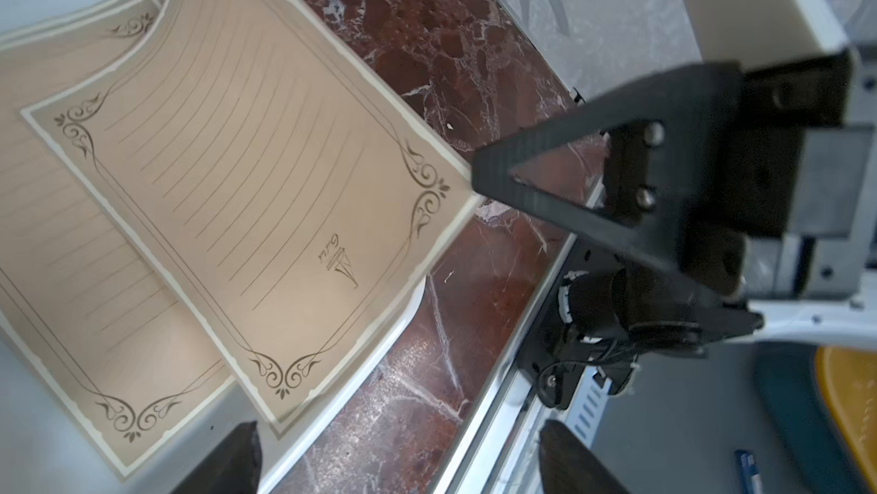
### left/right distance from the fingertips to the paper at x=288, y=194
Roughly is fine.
Left: 7 cm.

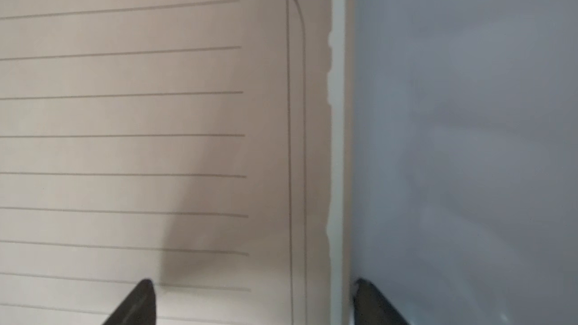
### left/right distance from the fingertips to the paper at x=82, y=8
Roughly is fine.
Left: 5 cm.

